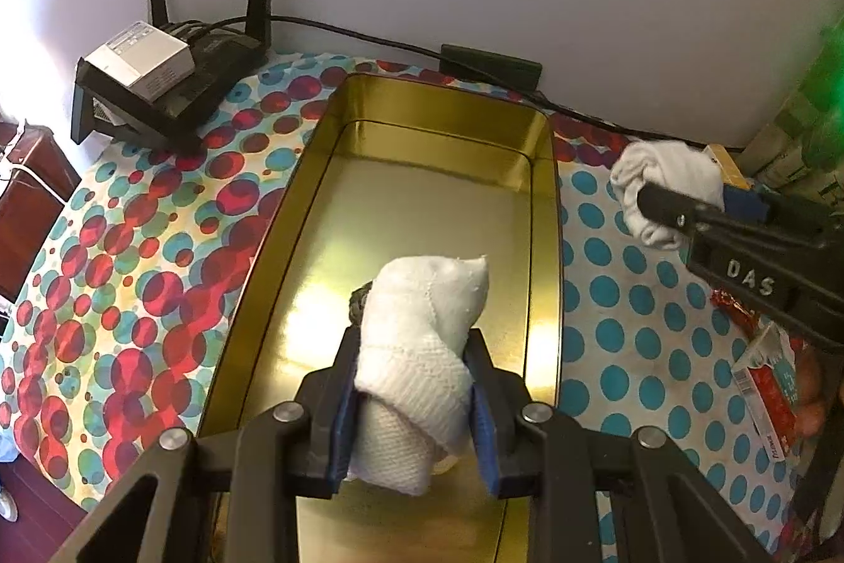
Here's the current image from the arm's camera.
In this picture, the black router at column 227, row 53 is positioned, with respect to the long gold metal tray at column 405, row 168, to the left.
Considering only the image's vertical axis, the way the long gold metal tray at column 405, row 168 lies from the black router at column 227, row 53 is down.
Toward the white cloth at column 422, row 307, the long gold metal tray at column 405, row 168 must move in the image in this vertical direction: down.
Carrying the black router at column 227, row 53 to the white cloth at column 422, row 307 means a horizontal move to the right in the frame.
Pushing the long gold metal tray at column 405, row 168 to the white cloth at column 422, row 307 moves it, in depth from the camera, closer
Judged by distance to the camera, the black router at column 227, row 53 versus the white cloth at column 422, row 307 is farther.
